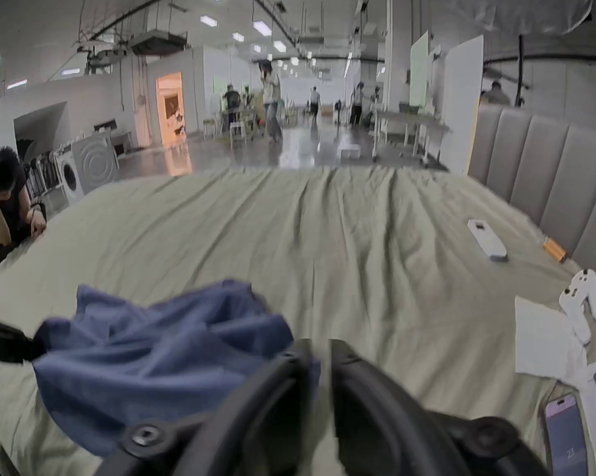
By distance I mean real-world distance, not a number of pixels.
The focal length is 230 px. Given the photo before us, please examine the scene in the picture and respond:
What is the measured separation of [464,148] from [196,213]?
2.733m

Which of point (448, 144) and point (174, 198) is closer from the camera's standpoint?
point (174, 198)

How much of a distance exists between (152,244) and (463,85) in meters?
3.181

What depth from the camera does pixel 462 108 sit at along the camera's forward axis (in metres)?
1.960

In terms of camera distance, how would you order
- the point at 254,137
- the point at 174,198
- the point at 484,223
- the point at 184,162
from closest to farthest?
1. the point at 484,223
2. the point at 174,198
3. the point at 184,162
4. the point at 254,137

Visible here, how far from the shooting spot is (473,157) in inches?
29.65

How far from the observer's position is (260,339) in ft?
0.732

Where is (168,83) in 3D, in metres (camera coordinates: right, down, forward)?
(-4.108, -4.707, 5.457)

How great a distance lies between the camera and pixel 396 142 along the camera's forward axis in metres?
4.362

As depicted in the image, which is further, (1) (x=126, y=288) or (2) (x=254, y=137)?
(2) (x=254, y=137)

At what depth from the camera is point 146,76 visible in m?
5.196

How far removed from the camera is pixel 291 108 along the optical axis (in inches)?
234.13

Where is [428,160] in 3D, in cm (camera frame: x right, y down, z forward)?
(192.2, -117.9, 296.4)

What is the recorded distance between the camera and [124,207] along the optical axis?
68.1 cm

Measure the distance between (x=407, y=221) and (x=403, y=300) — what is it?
0.822 ft

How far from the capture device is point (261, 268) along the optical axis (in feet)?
1.244

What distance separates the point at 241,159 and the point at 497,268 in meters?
3.515
